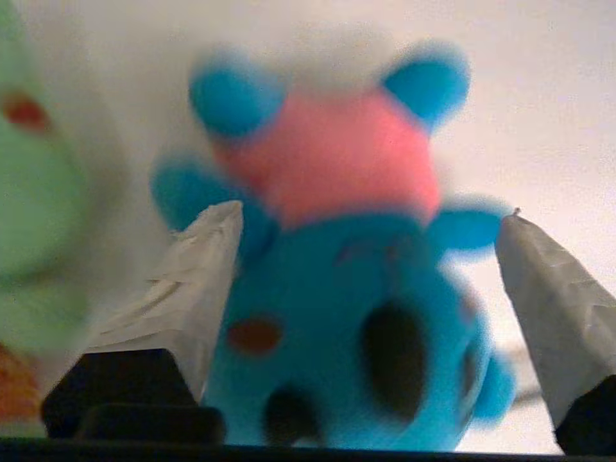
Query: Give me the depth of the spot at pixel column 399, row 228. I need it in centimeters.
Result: 16.0 cm
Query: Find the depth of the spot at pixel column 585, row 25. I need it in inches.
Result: 12.6 in
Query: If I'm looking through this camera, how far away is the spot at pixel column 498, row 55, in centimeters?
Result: 30.3 cm
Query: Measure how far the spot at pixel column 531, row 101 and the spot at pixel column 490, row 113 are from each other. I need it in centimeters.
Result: 4.1 cm
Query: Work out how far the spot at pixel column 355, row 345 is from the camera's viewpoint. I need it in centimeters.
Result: 13.8 cm
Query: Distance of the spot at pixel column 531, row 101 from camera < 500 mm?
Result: yes
